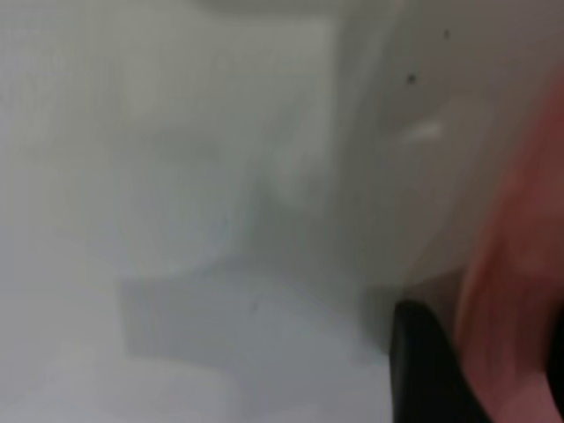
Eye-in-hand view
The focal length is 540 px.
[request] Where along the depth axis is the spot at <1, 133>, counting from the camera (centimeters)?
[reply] The spot at <1, 133> sits about 12.5 centimeters away.
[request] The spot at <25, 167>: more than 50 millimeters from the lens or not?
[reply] Yes.
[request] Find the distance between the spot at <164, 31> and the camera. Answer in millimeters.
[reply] Maybe 117 millimeters.
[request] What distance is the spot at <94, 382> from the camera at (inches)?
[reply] The depth is 5.9 inches.
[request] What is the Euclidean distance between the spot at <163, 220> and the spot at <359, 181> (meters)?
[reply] About 0.048 meters, straight-line.
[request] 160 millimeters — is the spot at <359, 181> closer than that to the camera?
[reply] Yes.
